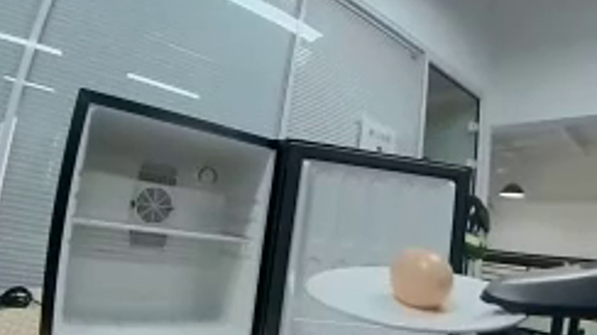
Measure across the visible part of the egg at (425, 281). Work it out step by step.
Real span ≈ 4.2 cm
Opposite edges: (389, 272), (450, 287)
Span in pixels = √((450 − 389)² + (287 − 272)²) = 63 px
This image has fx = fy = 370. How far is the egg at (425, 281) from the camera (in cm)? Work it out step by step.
Depth = focal length × real span / span in pixels = 370 × 4.2 / 63 = 24.7 cm
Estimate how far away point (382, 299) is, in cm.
23.7
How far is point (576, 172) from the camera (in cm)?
358.1
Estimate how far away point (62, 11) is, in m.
1.136
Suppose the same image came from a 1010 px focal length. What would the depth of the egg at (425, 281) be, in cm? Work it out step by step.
Depth = focal length × real span / span in pixels = 1010 × 4.2 / 63 = 67.3 cm
